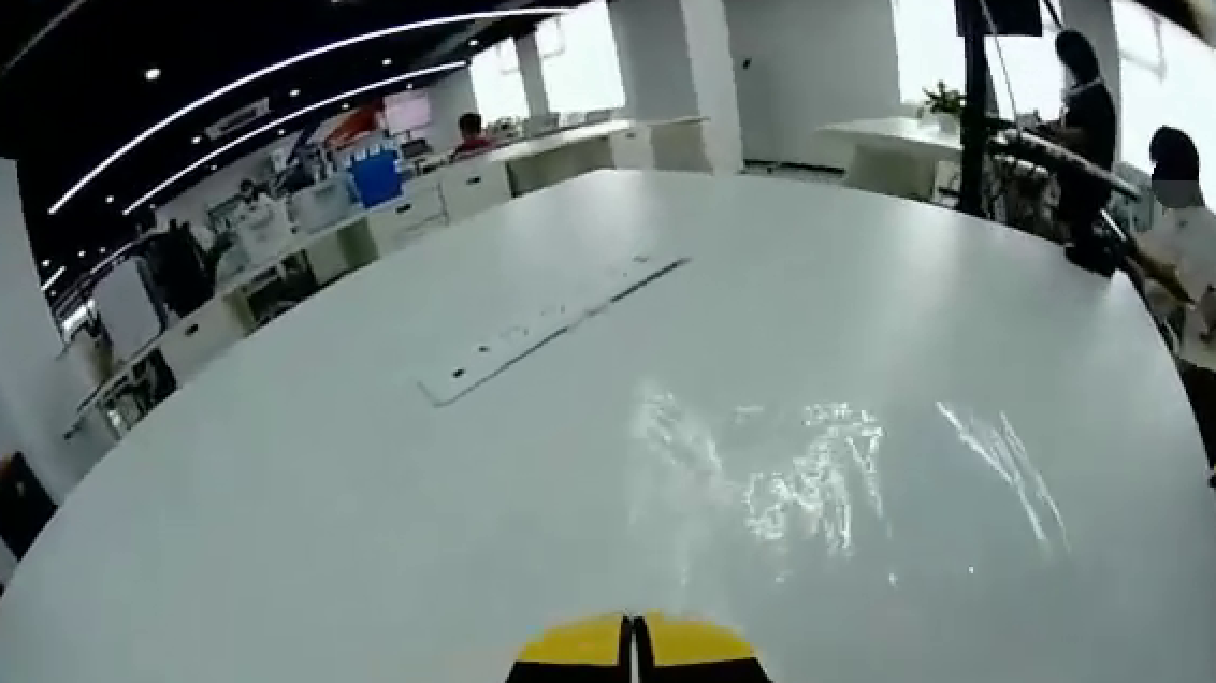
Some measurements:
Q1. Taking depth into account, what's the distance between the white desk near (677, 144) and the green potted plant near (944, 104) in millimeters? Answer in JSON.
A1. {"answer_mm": 2184}

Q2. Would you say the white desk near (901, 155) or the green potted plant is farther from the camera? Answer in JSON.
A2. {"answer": "green potted plant"}

